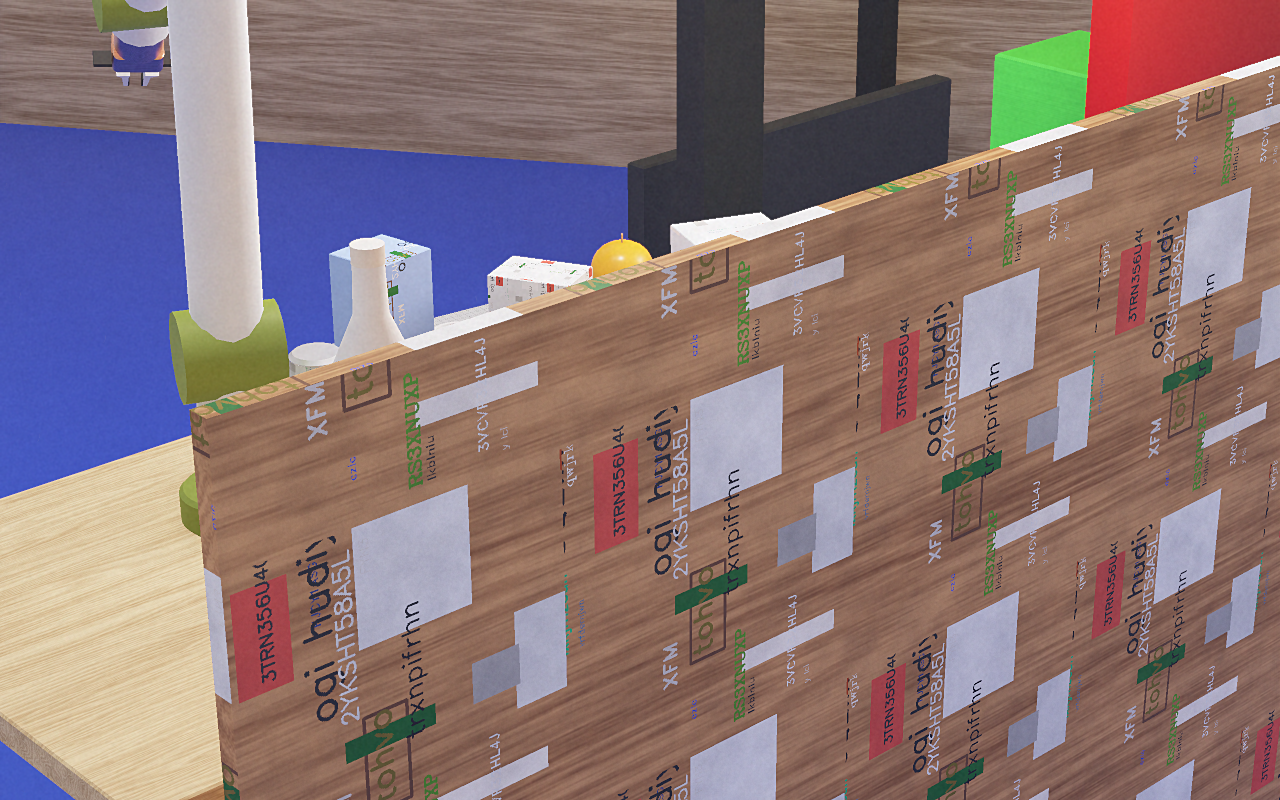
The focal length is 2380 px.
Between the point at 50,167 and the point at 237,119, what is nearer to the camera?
the point at 237,119

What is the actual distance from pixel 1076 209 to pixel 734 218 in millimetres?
754

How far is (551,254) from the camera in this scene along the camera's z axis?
4777 mm

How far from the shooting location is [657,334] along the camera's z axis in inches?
69.21

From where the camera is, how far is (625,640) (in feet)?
6.016

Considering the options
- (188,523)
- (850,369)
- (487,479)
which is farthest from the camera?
(188,523)

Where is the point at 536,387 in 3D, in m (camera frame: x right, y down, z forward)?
(-0.073, -0.009, 1.689)

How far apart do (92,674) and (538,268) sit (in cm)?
64.1

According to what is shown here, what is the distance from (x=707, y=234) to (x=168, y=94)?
305.4 centimetres

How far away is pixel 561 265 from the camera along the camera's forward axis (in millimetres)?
2374

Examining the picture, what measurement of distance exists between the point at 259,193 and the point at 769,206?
1189 mm

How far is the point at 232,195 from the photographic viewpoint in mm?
2061

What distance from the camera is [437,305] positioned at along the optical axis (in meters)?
4.523

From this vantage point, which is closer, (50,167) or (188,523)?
(188,523)

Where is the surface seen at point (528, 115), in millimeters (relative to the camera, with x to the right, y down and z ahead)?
(-248, -633, 5300)

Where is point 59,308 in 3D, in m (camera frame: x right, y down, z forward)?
(-1.102, -0.174, 4.524)

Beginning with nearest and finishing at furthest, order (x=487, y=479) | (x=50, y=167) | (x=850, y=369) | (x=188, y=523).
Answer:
(x=487, y=479), (x=850, y=369), (x=188, y=523), (x=50, y=167)

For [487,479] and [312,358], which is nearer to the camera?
[487,479]

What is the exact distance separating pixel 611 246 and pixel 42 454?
5.100 feet

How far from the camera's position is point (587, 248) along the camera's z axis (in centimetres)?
480.8

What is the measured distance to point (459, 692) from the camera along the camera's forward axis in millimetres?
1726

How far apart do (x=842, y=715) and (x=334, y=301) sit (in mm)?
661

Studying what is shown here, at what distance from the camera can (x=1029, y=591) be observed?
219.9cm
